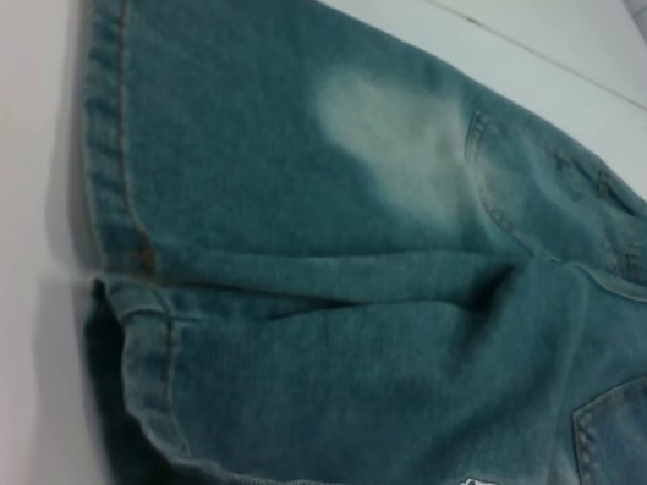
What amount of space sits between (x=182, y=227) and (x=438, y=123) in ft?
0.721

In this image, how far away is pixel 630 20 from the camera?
93.8cm

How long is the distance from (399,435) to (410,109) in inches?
7.96

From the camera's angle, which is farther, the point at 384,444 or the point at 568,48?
the point at 568,48

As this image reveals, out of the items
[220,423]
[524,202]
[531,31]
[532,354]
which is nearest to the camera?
[220,423]

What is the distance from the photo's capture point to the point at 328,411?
262mm

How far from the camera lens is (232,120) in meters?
0.308

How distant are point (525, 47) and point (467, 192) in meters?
0.257

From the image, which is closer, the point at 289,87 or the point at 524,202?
the point at 289,87

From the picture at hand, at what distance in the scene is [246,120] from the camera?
31.4cm

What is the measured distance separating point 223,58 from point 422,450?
0.183 meters

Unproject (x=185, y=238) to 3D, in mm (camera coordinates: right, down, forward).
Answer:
(-47, -1, 255)

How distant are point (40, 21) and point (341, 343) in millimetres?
158

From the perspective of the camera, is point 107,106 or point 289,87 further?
point 289,87

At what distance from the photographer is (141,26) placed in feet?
0.971

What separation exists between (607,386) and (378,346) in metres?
0.186

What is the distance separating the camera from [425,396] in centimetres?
29.5

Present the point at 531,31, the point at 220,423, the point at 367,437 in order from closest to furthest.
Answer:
the point at 220,423
the point at 367,437
the point at 531,31

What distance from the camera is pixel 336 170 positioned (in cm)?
34.2

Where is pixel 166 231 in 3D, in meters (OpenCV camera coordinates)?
(-0.052, -0.004, 0.248)

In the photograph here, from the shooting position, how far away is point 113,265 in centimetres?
22.7

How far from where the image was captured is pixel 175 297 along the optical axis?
233mm

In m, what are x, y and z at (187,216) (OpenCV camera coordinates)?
(-0.048, -0.009, 0.264)
